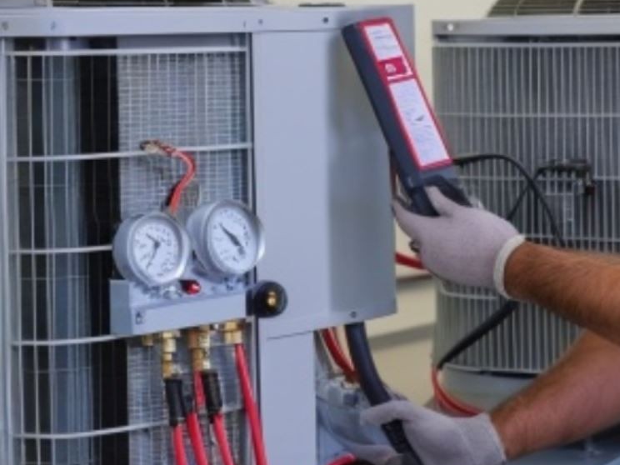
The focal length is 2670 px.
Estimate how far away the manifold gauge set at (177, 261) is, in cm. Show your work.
Opposite edges: (112, 255), (263, 255)
Actual size ~ 16.2 cm
Size in pixels = 263 - 112 = 151 px
Depth = focal length * actual size / size in pixels = 2670 * 16.2 / 151 = 286.5 cm
